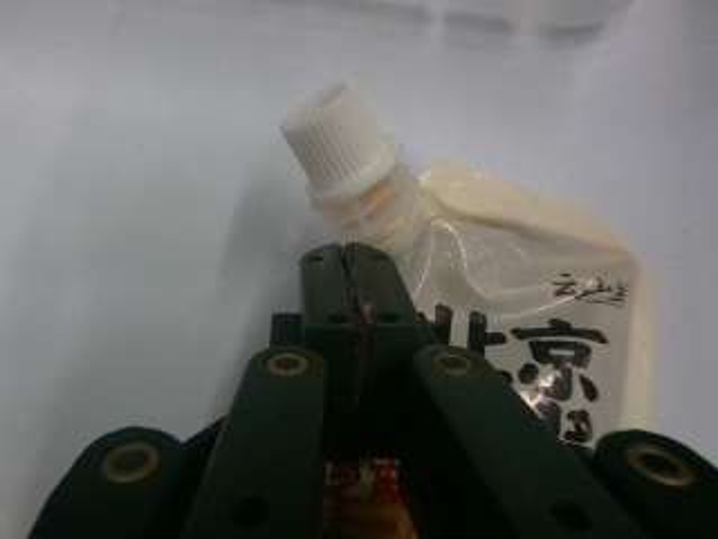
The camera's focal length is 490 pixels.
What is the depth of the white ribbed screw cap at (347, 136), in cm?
9.2
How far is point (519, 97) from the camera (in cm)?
13.9
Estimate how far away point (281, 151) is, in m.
0.135
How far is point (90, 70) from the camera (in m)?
0.144
